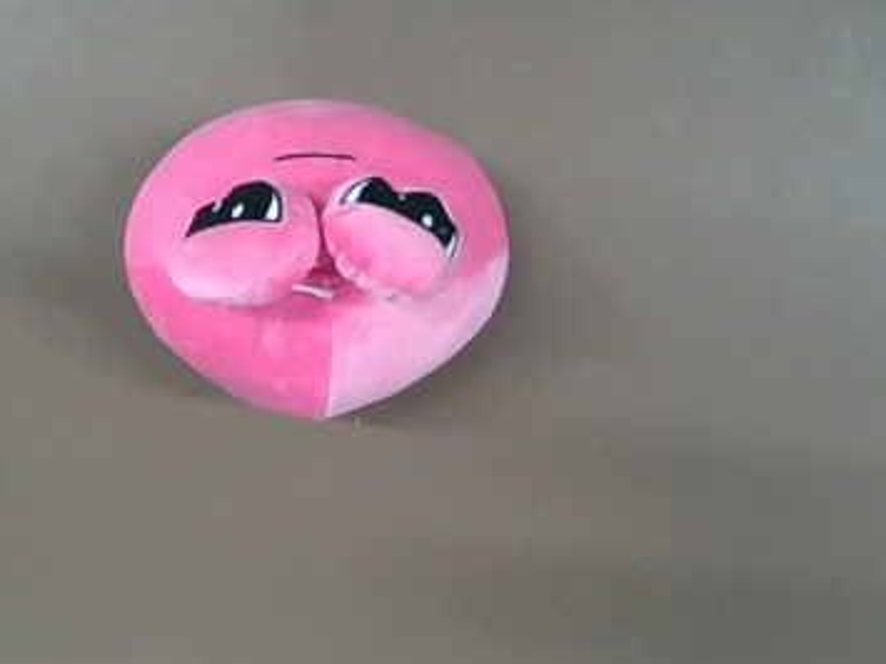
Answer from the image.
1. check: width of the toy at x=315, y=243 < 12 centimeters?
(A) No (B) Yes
A
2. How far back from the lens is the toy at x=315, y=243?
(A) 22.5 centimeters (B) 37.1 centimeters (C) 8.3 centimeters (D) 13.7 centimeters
B
